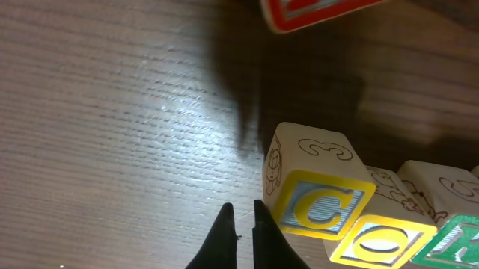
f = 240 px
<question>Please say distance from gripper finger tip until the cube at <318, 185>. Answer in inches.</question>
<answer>About 1.5 inches straight-line.</answer>
